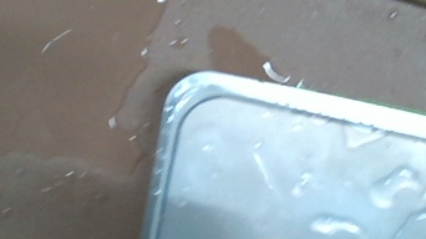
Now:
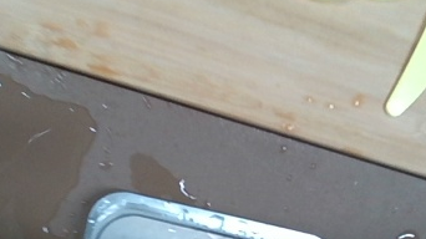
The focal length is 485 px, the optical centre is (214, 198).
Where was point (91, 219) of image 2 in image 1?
[168, 106]
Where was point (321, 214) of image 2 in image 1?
out of view
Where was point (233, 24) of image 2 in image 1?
out of view
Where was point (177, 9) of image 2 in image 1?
out of view
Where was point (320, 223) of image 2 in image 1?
out of view
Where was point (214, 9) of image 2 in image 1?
out of view
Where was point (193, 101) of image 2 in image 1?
out of view
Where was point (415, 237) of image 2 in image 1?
out of view
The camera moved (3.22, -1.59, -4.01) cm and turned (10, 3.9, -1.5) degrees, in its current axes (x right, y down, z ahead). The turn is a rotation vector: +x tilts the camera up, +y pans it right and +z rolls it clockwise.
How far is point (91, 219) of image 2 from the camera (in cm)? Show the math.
Match in image 1: (168, 106)
Lens distortion: small
Without the rotation = (168, 106) rotated by (-10, -3.9, 1.5) degrees = (137, 190)
Parallax in x = 137 − 91 = 46 px
Pixels from centre = 137 − 214 = -77 px
Depth = (focal length × move right − pixels from centre × move ahead) / parallax = (485 × 3.22 − (-77) × (-4.01)) / 46 = (1561.7 − 308.77) / 46 = 1252.93 / 46 = 27.2 cm
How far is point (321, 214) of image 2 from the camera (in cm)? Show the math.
Match in image 1: out of view, so can't triangulate
Depth by eye ≈ 30.9 cm
